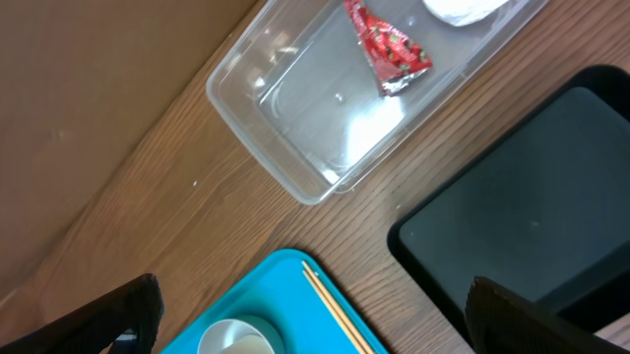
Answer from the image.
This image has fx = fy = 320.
[request] Looking at this frame, should the TCP go left to align with the red wrapper seen at <399, 59>? Write 1 for yes and 0 for no.
[reply] 0
[request] Looking at this frame, should the TCP go left to align with the wooden chopstick seen at <346, 324>? Write 1 for yes and 0 for no.
[reply] 0
[request] Advance the TCP 400 millimetres along its approach direction: would it remain short of the wooden chopstick seen at <346, 324>? Write 1 for yes and 0 for no.
[reply] 0
